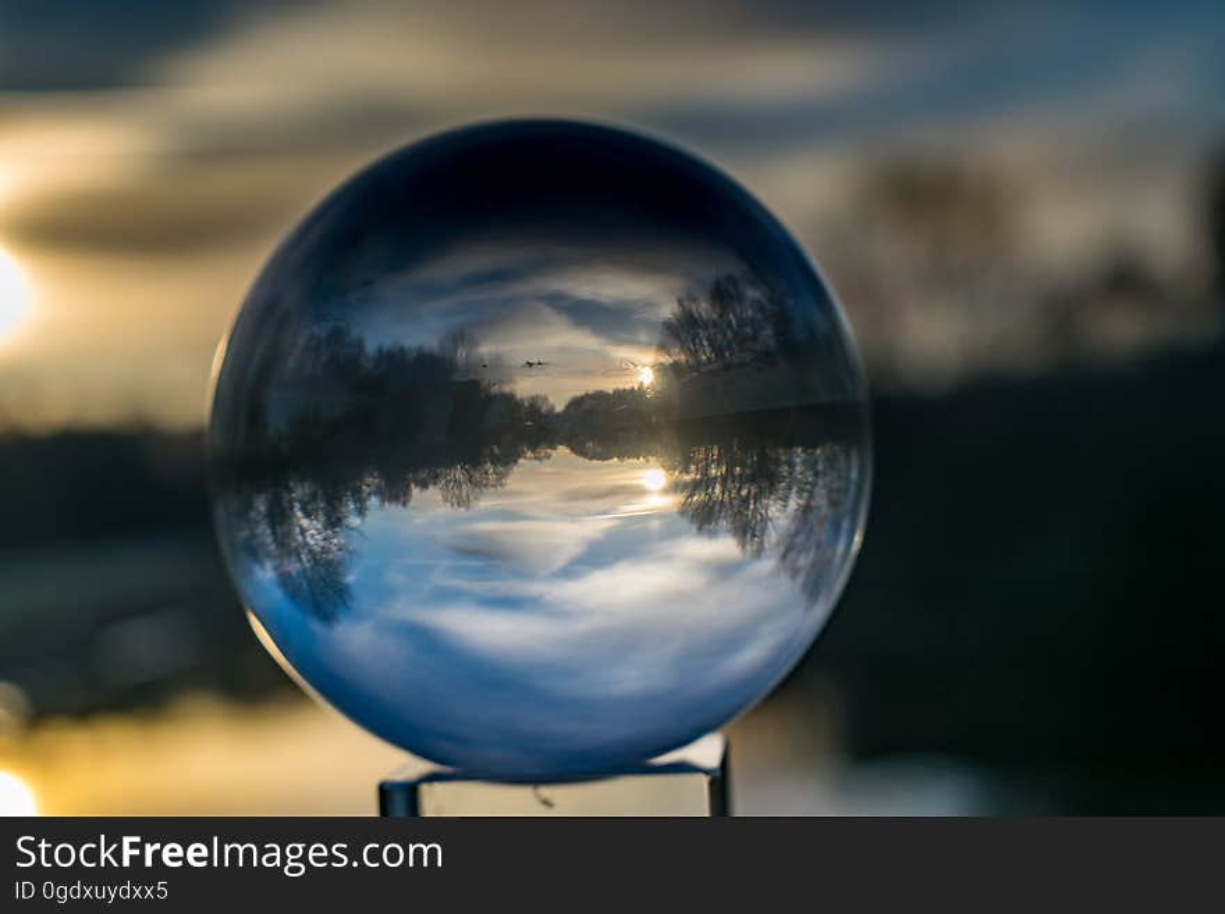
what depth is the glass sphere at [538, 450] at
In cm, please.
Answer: approximately 24.8 cm
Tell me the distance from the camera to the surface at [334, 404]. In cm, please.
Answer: approximately 25.1 cm
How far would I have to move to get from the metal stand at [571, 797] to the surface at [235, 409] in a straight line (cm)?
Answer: approximately 6.5 cm
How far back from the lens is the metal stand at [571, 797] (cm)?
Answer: approximately 27.1 cm
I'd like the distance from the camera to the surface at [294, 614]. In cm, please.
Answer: approximately 25.8 cm
